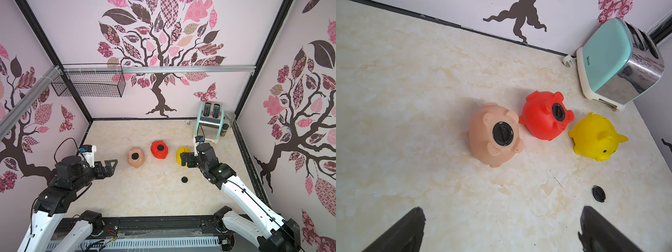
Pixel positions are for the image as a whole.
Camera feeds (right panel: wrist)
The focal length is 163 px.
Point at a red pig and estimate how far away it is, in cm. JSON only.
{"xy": [543, 116], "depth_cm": 36.9}
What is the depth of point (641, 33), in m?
0.561
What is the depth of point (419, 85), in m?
0.395
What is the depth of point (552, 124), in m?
0.371
